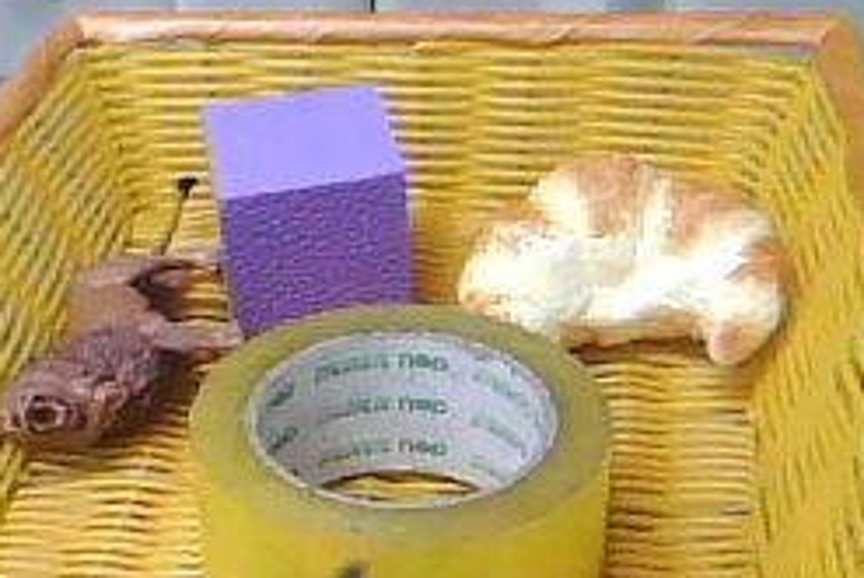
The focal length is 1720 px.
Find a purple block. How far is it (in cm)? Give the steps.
Location: (306, 166)
Edge pixels: (220, 219), (408, 193)
Apparent size = sqrt((408 - 220)^2 + (219 - 193)^2) = 190 px
Actual size ≈ 5.9 cm
Distance = focal length * actual size / apparent size = 1720 * 5.9 / 190 = 53.4 cm
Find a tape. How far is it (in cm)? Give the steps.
Location: (477, 548)
Edge pixels: (197, 484), (606, 505)
Apparent size = sqrt((606 - 197)^2 + (505 - 484)^2) = 410 px
Actual size ≈ 10.1 cm
Distance = focal length * actual size / apparent size = 1720 * 10.1 / 410 = 42.4 cm
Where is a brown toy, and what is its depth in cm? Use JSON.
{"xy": [96, 383], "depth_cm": 51.1}
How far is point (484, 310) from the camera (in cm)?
52.5
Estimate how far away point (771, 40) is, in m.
0.58
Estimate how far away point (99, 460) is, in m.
0.53
